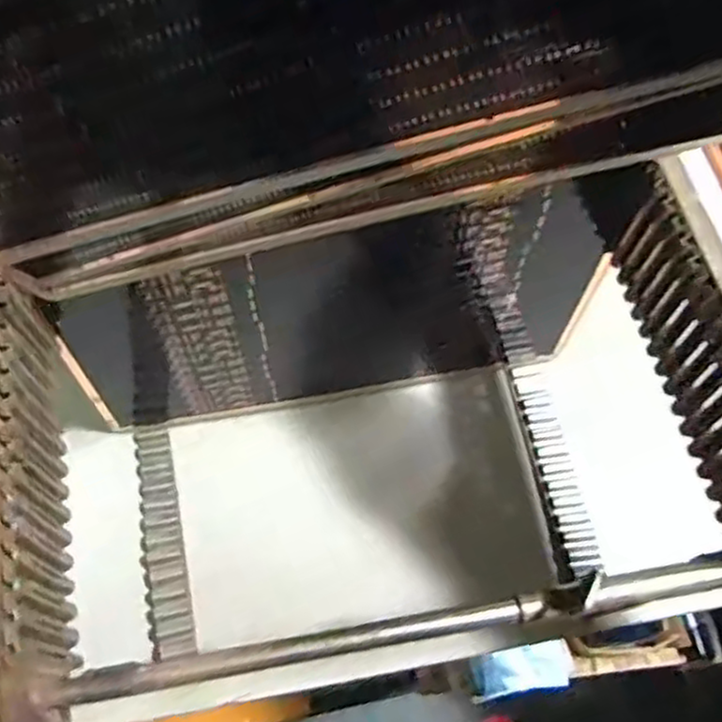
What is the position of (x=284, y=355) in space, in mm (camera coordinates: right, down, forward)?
(-63, -2, 593)

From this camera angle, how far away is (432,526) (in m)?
0.596

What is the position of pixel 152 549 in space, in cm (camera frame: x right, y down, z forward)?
(-15.9, 14.5, 54.3)

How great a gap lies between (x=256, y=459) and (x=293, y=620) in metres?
0.143

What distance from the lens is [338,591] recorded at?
2.010 feet

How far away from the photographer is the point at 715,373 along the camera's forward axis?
0.402m

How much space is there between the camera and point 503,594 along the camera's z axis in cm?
56.8

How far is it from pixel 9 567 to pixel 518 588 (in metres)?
0.380

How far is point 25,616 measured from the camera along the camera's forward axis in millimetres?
331

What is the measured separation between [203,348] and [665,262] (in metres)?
0.301

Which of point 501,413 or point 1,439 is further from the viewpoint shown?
point 501,413

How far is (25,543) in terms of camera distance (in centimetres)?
34.9

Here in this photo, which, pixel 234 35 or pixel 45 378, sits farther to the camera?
pixel 234 35

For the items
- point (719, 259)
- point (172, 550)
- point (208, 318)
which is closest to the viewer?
point (719, 259)

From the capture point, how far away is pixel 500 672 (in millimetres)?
686

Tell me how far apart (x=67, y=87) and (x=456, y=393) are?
1.174 feet

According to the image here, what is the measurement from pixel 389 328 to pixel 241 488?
0.191 metres

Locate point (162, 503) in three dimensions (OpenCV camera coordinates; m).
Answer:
(-0.155, 0.113, 0.556)

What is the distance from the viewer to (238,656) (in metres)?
0.339

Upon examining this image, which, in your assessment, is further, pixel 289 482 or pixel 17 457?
pixel 289 482

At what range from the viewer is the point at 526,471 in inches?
23.07

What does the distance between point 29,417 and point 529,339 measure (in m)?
0.409

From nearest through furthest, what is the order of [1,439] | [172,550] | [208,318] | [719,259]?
[1,439] → [719,259] → [208,318] → [172,550]
